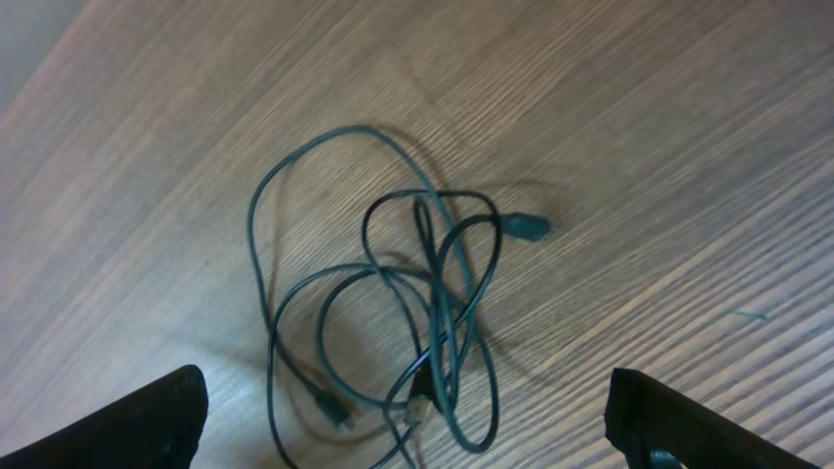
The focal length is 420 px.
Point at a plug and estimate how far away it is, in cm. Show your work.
Location: (528, 227)
Edges: (501, 223), (551, 231)
Size in pixels = sqrt((551 - 501)^2 + (231 - 223)^2) = 51 px
True size: about 2.9 cm
Distance = focal length * true size / size in pixels = 420 * 2.9 / 51 = 23.9 cm
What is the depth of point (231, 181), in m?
0.32
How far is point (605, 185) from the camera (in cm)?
23.4
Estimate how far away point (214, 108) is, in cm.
33.6
